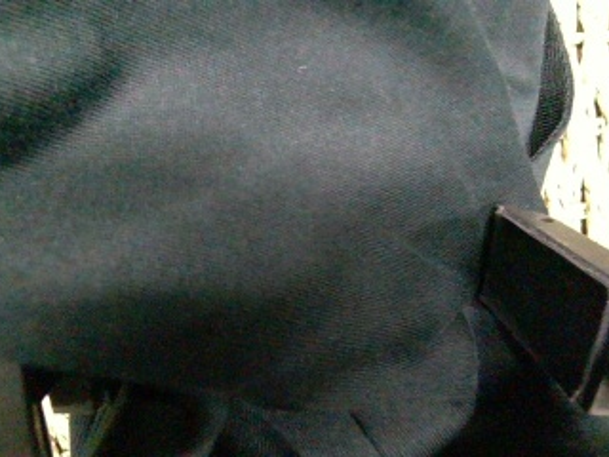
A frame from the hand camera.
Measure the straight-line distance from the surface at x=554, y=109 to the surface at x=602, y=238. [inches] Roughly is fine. It's about 2 in.
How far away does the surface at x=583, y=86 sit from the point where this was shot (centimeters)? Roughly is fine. Close to 12 cm.
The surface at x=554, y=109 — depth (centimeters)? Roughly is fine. Its depth is about 10 cm.
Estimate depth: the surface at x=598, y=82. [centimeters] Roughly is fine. 12 cm, roughly.
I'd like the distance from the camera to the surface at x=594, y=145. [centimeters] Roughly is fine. Its depth is about 12 cm.
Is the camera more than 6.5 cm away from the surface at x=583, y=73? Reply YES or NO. YES
